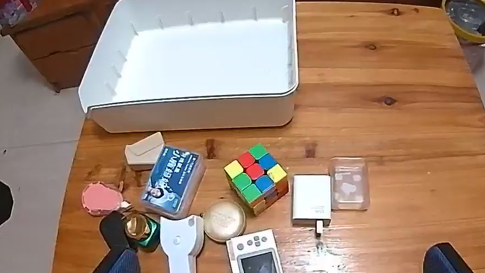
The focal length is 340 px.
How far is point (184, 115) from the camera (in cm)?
41.7
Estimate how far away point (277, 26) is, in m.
0.546
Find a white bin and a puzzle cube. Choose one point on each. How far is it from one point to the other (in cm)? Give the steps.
White bin: pixel (199, 56), depth ~ 52.4 cm
Puzzle cube: pixel (257, 176), depth ~ 36.8 cm
Gap across the image ~ 20.8 cm
Depth gap = 52.4 - 36.8 = 15.6 cm
Straight-line distance = sqrt(gap across the image**2 + depth gap**2) = sqrt(20.8**2 + 15.6**2) = 26.0 cm
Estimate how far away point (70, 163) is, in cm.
116.7
